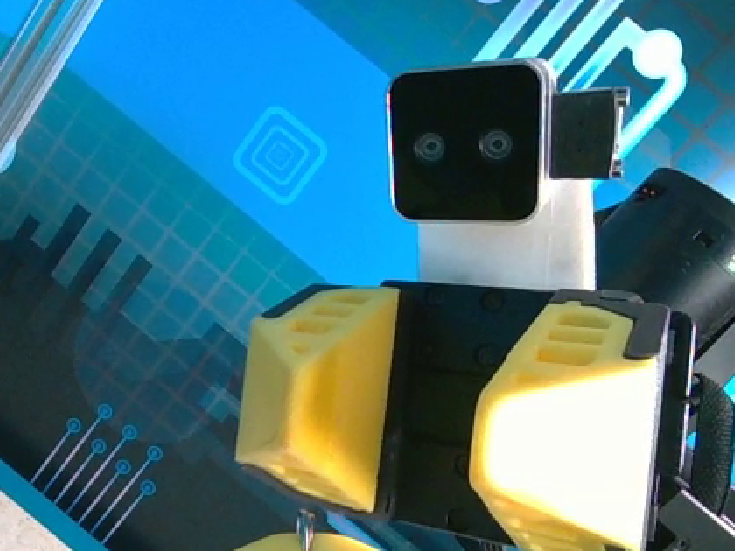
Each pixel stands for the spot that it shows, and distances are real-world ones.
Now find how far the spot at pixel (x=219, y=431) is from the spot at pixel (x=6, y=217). 32.8 centimeters
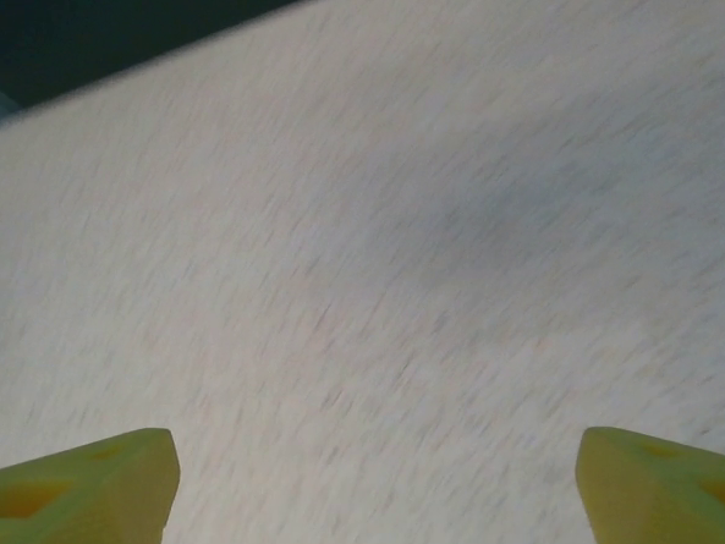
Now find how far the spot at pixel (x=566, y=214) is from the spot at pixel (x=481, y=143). 8.1 centimeters
